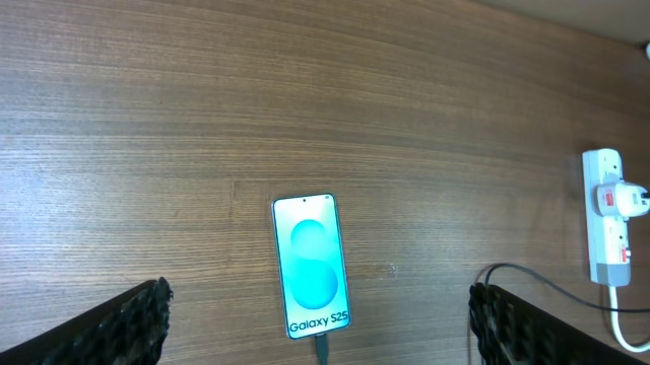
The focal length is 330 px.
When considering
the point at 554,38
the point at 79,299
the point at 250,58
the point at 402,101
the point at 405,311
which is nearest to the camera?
the point at 79,299

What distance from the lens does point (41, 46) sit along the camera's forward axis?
0.295 m

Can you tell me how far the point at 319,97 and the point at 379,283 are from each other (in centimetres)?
22.3

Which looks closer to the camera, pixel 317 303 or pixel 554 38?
pixel 317 303

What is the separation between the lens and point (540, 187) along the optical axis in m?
0.476

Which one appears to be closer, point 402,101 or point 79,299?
point 79,299

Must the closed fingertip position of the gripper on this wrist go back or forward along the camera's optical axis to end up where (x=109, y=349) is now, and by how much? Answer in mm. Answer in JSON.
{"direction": "back", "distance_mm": 22}

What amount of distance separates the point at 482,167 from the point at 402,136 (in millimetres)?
129

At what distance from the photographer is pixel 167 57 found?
1.081 ft

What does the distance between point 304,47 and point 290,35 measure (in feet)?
0.063

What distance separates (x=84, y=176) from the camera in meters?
0.295

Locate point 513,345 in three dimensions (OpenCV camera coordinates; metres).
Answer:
(0.047, 0.040, 0.081)

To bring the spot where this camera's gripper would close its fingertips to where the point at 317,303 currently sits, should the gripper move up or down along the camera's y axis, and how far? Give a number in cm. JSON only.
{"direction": "down", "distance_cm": 9.1}

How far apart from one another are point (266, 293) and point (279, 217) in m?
0.078

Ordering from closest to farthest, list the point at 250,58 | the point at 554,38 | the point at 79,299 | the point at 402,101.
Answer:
the point at 79,299
the point at 250,58
the point at 402,101
the point at 554,38

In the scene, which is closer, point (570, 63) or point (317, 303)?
point (317, 303)

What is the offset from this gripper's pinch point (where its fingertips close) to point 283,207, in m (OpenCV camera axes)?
(-0.042, -0.009, 0.247)

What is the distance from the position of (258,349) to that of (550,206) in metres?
0.445

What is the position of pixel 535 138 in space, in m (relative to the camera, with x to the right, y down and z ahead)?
(0.311, -0.067, 0.484)

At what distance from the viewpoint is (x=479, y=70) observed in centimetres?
46.2

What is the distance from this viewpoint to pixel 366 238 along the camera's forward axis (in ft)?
1.237

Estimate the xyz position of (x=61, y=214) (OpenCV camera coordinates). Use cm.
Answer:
(-23.2, 2.7, 28.6)

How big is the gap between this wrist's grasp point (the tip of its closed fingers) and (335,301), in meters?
0.269

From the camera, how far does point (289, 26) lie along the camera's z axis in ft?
1.235

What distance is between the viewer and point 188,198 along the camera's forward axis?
0.321 meters

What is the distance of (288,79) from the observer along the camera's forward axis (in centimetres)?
36.9

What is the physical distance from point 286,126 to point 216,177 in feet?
0.306
